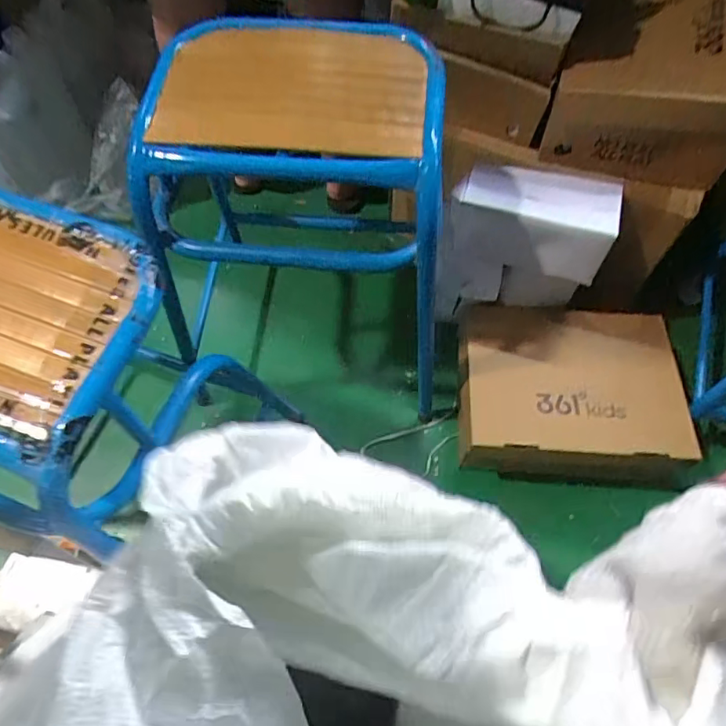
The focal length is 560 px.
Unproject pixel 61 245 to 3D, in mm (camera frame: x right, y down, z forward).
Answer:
(-271, -106, 505)

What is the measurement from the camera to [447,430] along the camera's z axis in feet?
3.012

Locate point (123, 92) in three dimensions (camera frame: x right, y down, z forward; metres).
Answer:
(-0.424, -0.478, 0.993)

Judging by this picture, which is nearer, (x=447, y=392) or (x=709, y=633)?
(x=709, y=633)

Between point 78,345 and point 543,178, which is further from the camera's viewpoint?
point 543,178

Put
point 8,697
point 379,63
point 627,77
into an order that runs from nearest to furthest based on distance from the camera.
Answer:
point 8,697, point 379,63, point 627,77

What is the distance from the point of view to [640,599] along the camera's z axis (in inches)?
9.24

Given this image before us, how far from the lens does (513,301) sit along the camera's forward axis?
874mm

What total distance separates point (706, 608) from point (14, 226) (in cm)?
57.8

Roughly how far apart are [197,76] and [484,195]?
391 mm

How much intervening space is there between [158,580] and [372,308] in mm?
629

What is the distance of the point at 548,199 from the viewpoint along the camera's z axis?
78.1 centimetres

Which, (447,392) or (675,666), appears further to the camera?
(447,392)

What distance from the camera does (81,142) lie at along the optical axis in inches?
40.50

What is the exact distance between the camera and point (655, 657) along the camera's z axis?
0.222 meters

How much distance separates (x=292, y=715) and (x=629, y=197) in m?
0.746

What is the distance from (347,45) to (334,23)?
0.035 metres

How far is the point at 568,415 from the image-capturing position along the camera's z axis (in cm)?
79.4

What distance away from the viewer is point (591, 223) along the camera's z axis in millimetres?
748

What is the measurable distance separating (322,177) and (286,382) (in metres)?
0.454

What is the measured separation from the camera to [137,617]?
0.328m

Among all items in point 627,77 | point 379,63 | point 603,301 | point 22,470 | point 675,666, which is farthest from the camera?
point 603,301

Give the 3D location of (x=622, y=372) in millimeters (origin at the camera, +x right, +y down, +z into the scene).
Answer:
(377, 14, 814)
